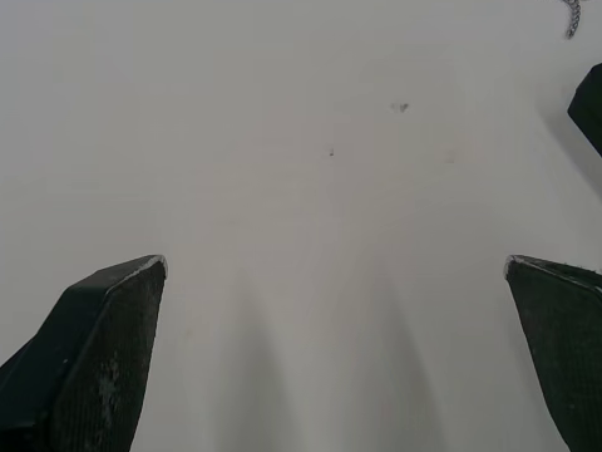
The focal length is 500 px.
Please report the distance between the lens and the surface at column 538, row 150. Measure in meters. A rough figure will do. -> approx. 0.16 meters
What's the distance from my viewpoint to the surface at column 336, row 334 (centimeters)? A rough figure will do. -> approx. 14 centimeters
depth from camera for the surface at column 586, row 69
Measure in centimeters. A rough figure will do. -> approx. 17 centimeters
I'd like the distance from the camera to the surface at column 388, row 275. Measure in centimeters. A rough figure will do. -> approx. 14 centimeters
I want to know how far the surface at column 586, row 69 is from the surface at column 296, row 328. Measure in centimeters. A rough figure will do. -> approx. 13 centimeters
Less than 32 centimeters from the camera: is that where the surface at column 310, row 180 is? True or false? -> true
